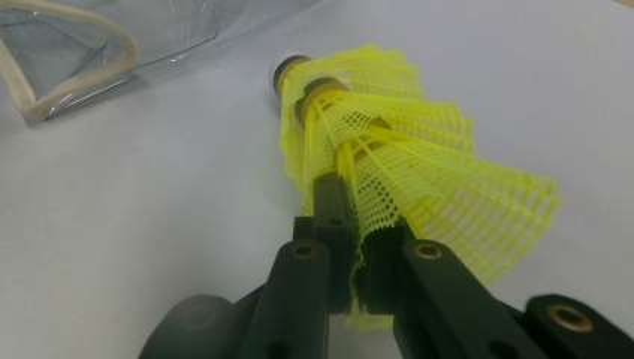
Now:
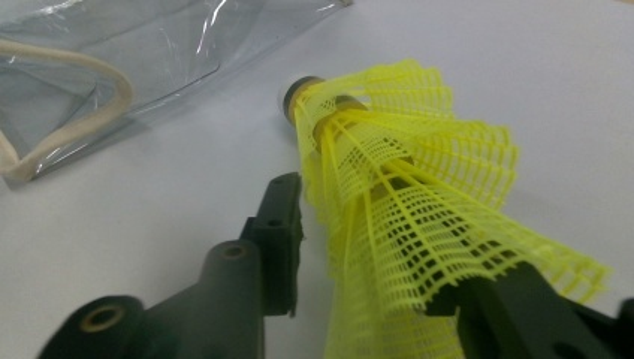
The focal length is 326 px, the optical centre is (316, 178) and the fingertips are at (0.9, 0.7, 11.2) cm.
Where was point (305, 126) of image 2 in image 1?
[289, 104]
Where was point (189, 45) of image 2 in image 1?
[191, 13]
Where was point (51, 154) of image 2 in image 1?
[63, 99]
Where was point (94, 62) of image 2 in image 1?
[105, 22]
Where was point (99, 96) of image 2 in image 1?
[109, 52]
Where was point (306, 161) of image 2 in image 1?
[285, 137]
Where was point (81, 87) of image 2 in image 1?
[94, 42]
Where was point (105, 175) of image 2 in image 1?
[106, 123]
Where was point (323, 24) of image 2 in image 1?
[325, 3]
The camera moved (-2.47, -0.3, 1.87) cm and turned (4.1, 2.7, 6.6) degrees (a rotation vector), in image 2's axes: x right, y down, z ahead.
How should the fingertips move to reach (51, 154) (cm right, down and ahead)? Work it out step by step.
Match in image 1: (63, 99)
Lens distortion: small
With the camera's turn undone = (63, 99) rotated by (-4.1, -2.7, -6.6) degrees = (34, 152)
Shift in x = 34 − 51 = -17 px
Pixels from centre = 34 − 316 = -282 px
Depth = (focal length × move right − pixels from centre × move ahead) / shift = (326 × (-2.47) − (-282) × 1.87) / (-17) = (-805.22 − (-527.34)) / (-17) = -277.88 / (-17) = 16.3 cm
Right of the camera ≈ -13.4 cm
Down from the camera ≈ -1.2 cm
Offset = (right, down, depth) − fingertips = (-13.4, -1.2, 16.3) − (0.9, 0.7, 11.2) = (-14.3, -1.9, 5.1) cm
Between the fingers? no
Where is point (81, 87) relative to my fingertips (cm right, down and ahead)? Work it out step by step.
Match in image 1: (94, 42)
Lens distortion: small
With the camera's turn undone = (94, 42) rotated by (-4.1, -2.7, -6.6) degrees = (63, 92)
Shift in x = 63 − 81 = -18 px
Pixels from centre = 63 − 316 = -253 px
Depth = (focal length × move right − pixels from centre × move ahead) / shift = (326 × (-2.47) − (-253) × 1.87) / (-18) = (-805.22 − (-473.11)) / (-18) = -332.11 / (-18) = 18.5 cm
Right of the camera ≈ -13.5 cm
Down from the camera ≈ -5.2 cm
Offset = (right, down, depth) − fingertips = (-13.5, -5.2, 18.5) − (0.9, 0.7, 11.2) = (-14.4, -5.9, 7.3) cm
Between the fingers? no
